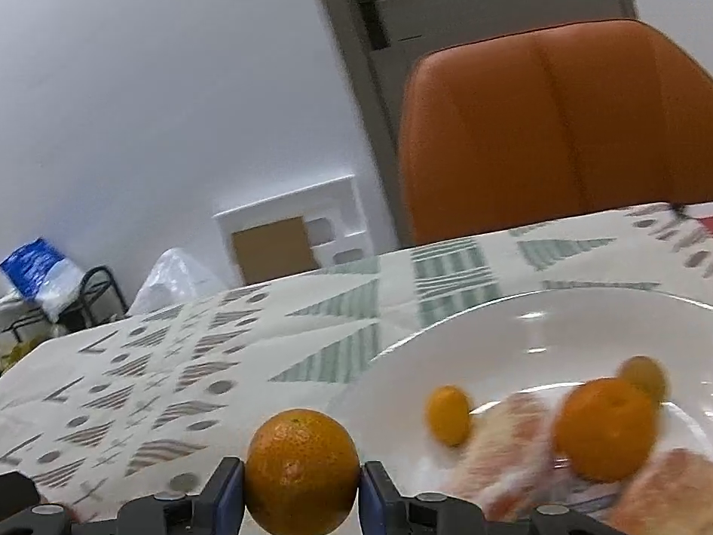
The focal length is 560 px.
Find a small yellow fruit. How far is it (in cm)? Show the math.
Position in the image: (450, 409)
Edges: (448, 385), (448, 445)
Span in the image = 445 - 385 = 60 px
Physical span: about 2.7 cm
Depth = focal length * physical span / span in the image = 560 * 2.7 / 60 = 25.2 cm
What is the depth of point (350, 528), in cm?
19.6
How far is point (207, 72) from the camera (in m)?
1.550
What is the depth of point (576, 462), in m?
0.196
